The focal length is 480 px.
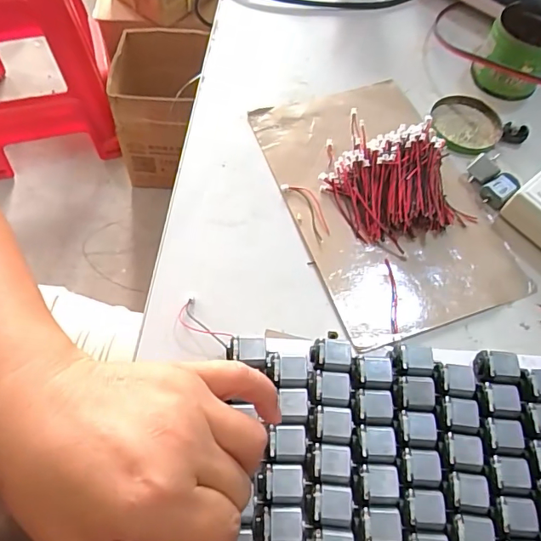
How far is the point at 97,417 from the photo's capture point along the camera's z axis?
0.192 metres

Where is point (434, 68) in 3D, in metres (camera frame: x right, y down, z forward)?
(0.144, -0.177, 0.419)

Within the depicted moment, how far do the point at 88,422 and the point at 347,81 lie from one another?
33.7cm

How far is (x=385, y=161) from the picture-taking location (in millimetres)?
330

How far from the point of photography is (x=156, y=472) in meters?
0.177

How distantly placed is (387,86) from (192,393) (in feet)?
1.022

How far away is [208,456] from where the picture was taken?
197 mm

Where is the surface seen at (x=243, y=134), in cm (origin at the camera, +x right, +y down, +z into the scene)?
(-2.1, -10.6, 37.2)

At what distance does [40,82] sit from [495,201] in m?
1.473

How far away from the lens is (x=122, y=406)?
19.7 cm

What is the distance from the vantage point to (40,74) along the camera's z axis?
1430 millimetres

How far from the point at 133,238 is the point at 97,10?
0.723 meters

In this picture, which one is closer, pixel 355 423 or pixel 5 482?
pixel 5 482

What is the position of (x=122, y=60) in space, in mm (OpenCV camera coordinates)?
(-374, -531, 1209)

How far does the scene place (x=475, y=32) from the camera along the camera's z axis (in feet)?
1.430

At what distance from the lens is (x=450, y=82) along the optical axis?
41.1 centimetres

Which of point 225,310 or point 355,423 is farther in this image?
point 225,310

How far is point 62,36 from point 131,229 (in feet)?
1.532

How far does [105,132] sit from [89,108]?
70 mm

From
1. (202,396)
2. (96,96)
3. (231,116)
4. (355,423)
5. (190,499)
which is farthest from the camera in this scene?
(96,96)

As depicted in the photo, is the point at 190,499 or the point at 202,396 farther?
the point at 202,396

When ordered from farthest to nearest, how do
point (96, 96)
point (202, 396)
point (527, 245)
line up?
point (96, 96), point (527, 245), point (202, 396)

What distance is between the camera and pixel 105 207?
49.67 inches
